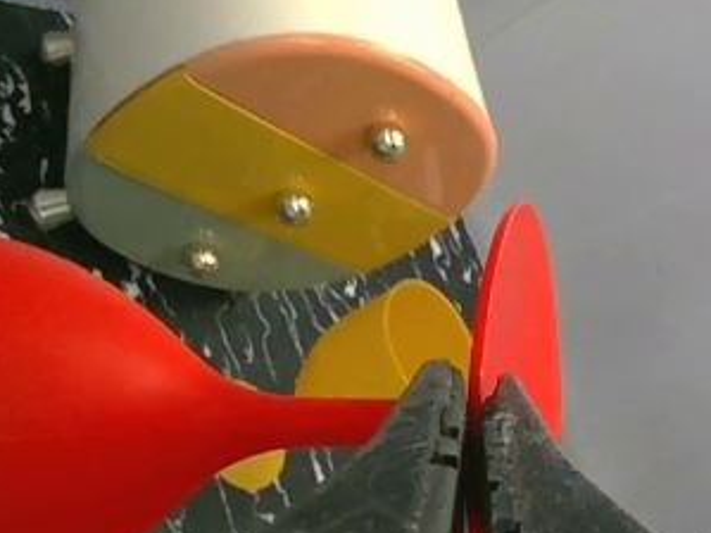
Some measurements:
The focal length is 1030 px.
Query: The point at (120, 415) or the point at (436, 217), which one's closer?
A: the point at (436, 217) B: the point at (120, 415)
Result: B: the point at (120, 415)
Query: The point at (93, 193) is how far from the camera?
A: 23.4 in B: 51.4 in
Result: A: 23.4 in
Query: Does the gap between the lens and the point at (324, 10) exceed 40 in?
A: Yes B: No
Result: B: No
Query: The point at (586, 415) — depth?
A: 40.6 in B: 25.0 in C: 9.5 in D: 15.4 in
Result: A: 40.6 in
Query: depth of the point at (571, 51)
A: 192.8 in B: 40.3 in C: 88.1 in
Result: B: 40.3 in
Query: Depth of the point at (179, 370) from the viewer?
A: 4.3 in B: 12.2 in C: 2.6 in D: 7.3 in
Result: D: 7.3 in
